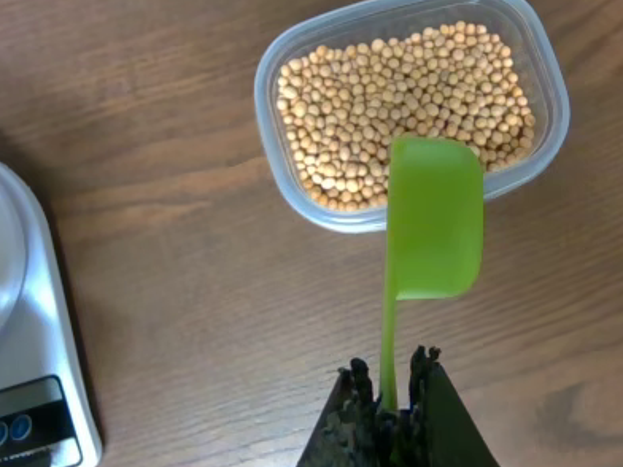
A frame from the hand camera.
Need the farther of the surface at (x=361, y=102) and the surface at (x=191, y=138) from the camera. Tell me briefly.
the surface at (x=191, y=138)
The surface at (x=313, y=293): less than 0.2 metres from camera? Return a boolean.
false
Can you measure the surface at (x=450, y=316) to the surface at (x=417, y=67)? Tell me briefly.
I get 0.153 metres.
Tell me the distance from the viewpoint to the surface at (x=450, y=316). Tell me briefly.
Somewhere near 0.319 metres.
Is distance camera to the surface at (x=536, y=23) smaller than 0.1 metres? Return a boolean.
false
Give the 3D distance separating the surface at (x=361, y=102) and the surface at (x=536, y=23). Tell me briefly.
That's roughly 0.103 metres.
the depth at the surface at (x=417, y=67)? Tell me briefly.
The surface at (x=417, y=67) sits about 0.290 metres away.
